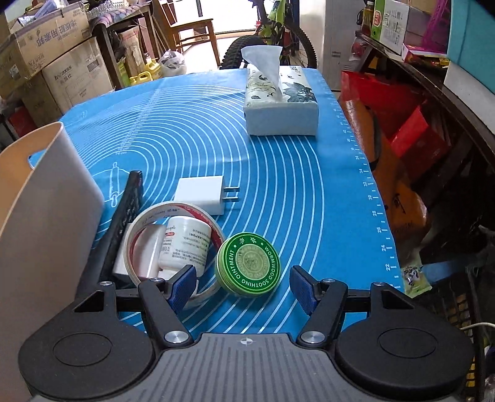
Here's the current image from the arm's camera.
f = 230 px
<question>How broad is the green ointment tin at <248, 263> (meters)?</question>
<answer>The true width of the green ointment tin at <248, 263> is 0.051 m.</answer>
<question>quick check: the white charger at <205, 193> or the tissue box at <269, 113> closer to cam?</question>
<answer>In the comparison between the white charger at <205, 193> and the tissue box at <269, 113>, the closer to the camera is the white charger.</answer>
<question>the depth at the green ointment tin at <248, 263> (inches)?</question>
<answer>The estimated depth of the green ointment tin at <248, 263> from the camera is 6.7 in.</answer>
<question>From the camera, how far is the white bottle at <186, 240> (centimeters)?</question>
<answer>Measured from the camera, the white bottle at <186, 240> is 17.3 cm away.</answer>
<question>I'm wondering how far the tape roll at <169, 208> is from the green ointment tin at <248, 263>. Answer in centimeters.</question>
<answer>distance from the green ointment tin at <248, 263> to the tape roll at <169, 208> is roughly 8.1 cm</answer>
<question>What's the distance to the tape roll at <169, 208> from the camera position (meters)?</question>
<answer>Looking through the camera, the tape roll at <169, 208> is about 0.189 m away.</answer>
